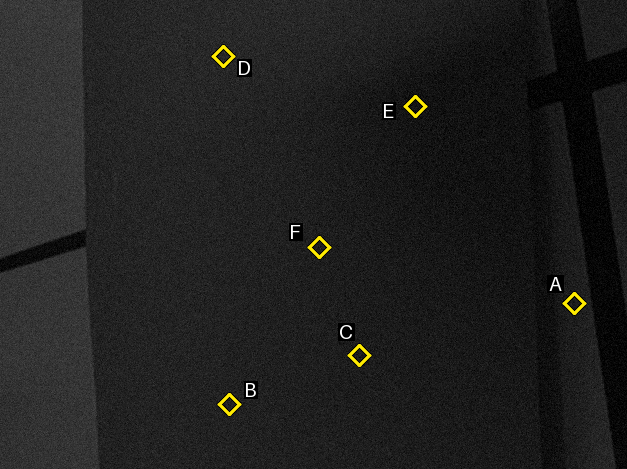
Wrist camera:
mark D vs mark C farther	mark D
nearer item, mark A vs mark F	mark A
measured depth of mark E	0.109 m
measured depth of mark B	0.135 m
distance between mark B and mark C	0.032 m
